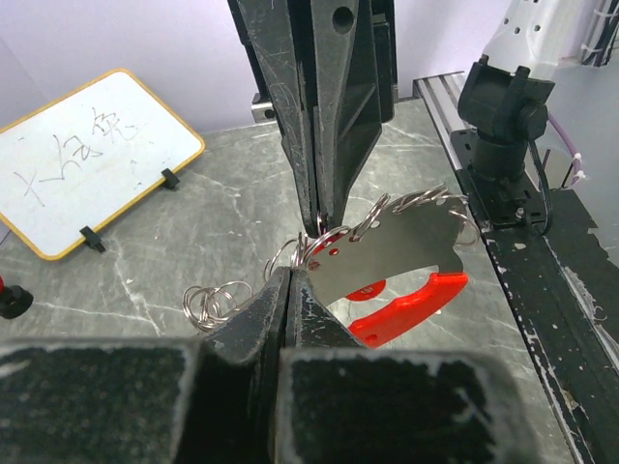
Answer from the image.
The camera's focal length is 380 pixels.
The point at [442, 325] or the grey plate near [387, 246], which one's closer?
The grey plate near [387, 246], I think.
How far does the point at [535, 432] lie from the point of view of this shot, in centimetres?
Depth: 30.1 centimetres.
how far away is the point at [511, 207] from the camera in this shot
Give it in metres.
Its depth is about 0.454 metres.
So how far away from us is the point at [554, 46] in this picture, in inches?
It's about 14.5 inches away.
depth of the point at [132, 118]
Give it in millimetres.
Estimated at 620 millimetres.
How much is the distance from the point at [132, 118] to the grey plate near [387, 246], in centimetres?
About 59.1 centimetres, straight-line.
